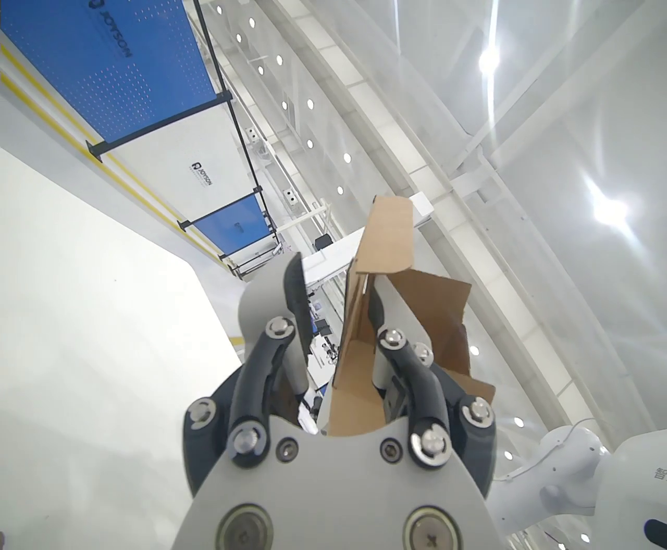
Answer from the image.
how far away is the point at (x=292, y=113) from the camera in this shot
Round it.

6.0 meters

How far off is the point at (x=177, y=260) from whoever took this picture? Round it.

0.6 meters

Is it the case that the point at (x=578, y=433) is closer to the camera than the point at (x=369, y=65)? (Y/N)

Y

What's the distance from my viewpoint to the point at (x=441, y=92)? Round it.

3.6 meters

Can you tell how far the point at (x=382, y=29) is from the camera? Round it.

3.7 meters

